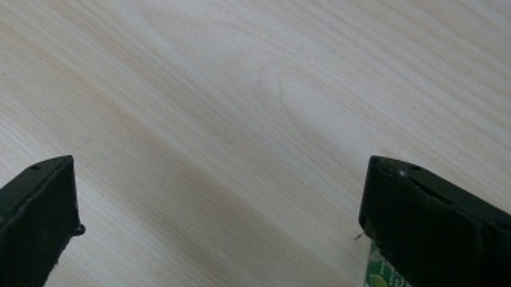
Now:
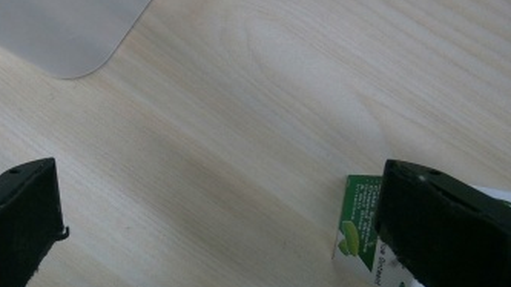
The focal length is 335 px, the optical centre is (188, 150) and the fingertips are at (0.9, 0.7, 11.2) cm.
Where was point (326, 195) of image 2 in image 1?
[352, 247]
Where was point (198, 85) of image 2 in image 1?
[232, 134]
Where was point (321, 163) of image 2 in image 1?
[348, 216]
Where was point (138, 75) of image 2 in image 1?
[174, 122]
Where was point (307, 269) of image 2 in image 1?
out of view
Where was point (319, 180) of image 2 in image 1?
[347, 232]
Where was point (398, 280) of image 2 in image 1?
out of view
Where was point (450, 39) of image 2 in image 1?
[468, 102]
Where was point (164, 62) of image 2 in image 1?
[200, 110]
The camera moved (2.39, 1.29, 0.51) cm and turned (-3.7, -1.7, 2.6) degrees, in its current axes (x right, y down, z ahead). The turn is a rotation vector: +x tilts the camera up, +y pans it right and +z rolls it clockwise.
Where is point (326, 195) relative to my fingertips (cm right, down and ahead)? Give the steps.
In image 1: (352, 247)
Lens distortion: small
With the camera's turn undone = (352, 247) rotated by (3.7, 1.7, -2.6) degrees = (366, 218)
Disparity in x = 366 − 326 = 40 px
Pixels from centre = 366 − 188 = 178 px
Depth = (focal length × move right − pixels from centre × move ahead) ÷ disparity = (335 × 2.39 − 178 × 0.51) ÷ 40 = (800.65 − 90.78) ÷ 40 = 709.87 ÷ 40 = 17.7 cm
Right of the camera = (x − centre x) × depth ÷ focal length = (326 − 188) × 17.7 ÷ 335 = 7.3 cm
Down from the camera = (y − centre y) × depth ÷ focal length = (195 − 150) × 17.7 ÷ 335 = 2.4 cm
From the fingertips = (right, down, depth) − fingertips = (7.3, 2.4, 17.7) − (0.9, 0.7, 11.2) = (6.4, 1.7, 6.5) cm
Between the fingers? no
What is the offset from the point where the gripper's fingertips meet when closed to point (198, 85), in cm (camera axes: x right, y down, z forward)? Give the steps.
In image 1: (232, 134)
Lens distortion: small
With the camera's turn undone = (232, 134) rotated by (3.7, 1.7, -2.6) degrees = (241, 110)
Disparity in x = 241 − 198 = 43 px
Pixels from centre = 241 − 188 = 53 px
Depth = (focal length × move right − pixels from centre × move ahead) ÷ disparity = (335 × 2.39 − 53 × 0.51) ÷ 43 = (800.65 − 27.03) ÷ 43 = 773.62 ÷ 43 = 18.0 cm
Right of the camera = (x − centre x) × depth ÷ focal length = (198 − 188) × 18.0 ÷ 335 = 0.5 cm
Down from the camera = (y − centre y) × depth ÷ focal length = (85 − 150) × 18.0 ÷ 335 = -3.5 cm
From the fingertips = (right, down, depth) − fingertips = (0.5, -3.5, 18.0) − (0.9, 0.7, 11.2) = (-0.4, -4.2, 6.8) cm
Between the fingers? no
